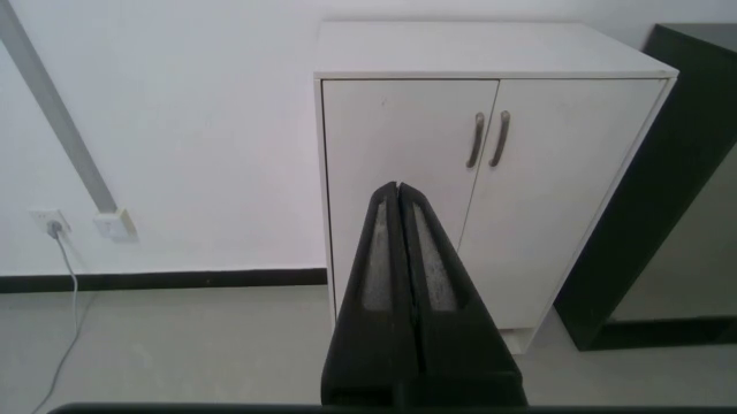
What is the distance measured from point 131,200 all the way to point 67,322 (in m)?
0.455

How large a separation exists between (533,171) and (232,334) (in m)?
0.892

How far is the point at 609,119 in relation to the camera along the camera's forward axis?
0.585 meters

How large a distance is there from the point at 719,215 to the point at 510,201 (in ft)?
1.470

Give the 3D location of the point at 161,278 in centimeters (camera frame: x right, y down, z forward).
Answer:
(-61.5, 20.7, 114.0)

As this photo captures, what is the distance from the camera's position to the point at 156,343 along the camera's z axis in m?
1.046

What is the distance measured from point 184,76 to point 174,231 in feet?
1.472

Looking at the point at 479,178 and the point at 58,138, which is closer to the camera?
the point at 479,178

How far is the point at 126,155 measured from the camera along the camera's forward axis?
88.5 centimetres

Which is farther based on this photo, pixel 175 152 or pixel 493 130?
pixel 175 152

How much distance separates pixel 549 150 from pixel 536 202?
11.2 cm

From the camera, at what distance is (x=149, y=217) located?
1002 mm

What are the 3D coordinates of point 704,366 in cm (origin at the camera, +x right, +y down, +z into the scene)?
(96.1, 44.4, 106.5)

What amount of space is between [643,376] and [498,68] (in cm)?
100.2

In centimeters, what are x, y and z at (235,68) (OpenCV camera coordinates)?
(-26.6, -29.1, 77.5)

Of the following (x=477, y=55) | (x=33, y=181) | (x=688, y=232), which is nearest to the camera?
(x=477, y=55)

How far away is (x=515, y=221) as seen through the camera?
71.2cm

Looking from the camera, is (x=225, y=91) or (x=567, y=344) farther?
(x=567, y=344)

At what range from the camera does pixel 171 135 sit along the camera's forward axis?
858 millimetres

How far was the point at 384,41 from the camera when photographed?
61.7 centimetres

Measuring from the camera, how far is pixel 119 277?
1130 mm

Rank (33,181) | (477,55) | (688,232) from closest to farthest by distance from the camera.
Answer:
(477,55)
(688,232)
(33,181)

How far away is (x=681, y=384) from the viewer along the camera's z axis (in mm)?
1027
